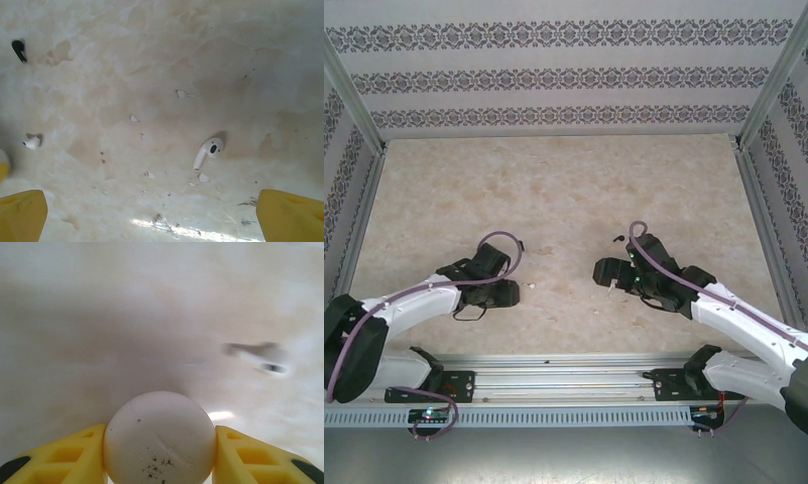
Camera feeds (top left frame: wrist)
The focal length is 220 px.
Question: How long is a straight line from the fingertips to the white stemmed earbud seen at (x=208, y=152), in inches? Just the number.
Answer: 3.4

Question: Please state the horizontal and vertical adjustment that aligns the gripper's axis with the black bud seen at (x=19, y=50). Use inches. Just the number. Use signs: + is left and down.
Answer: (6.7, -1.2)

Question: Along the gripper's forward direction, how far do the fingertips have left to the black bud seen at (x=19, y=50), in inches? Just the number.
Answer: 8.8

